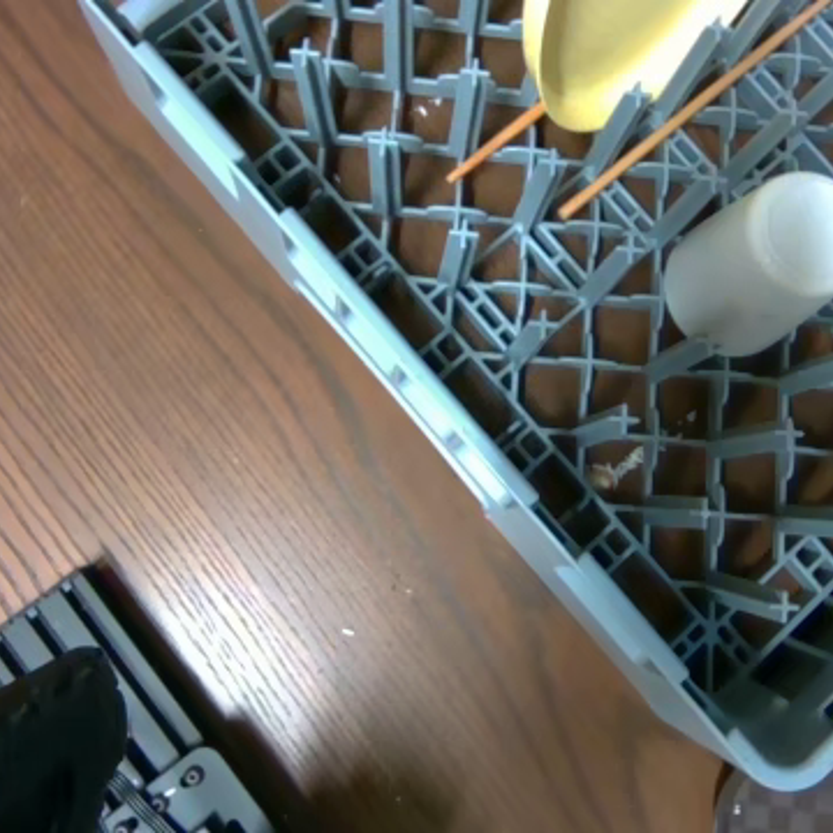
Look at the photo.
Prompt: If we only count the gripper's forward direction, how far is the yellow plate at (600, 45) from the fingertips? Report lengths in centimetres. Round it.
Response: 34 cm

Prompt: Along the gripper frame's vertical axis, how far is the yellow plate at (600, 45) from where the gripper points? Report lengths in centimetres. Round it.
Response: 8 cm up

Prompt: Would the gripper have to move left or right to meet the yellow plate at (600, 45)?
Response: right

